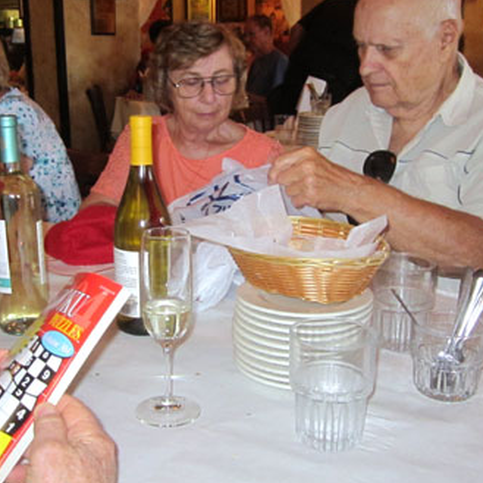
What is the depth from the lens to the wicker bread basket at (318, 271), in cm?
107.6
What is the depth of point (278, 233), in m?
1.209
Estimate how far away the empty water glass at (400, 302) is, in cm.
125.1
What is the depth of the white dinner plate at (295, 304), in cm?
108.5
